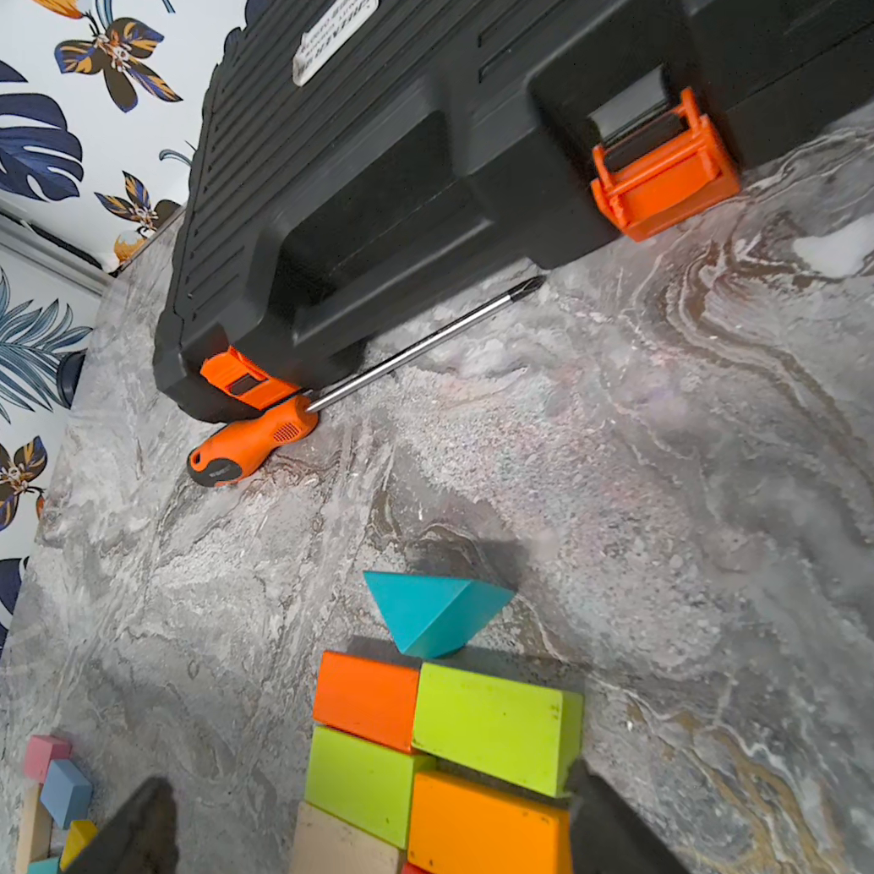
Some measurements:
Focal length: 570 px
the plain wood rectangular block at (346, 865) depth value: 22.5 centimetres
end effector to the teal triangle axial: 10.5 centimetres
the plain wood rectangular block at (346, 865) vertical alignment error from the tool axis, hand camera: down: 13.9 centimetres
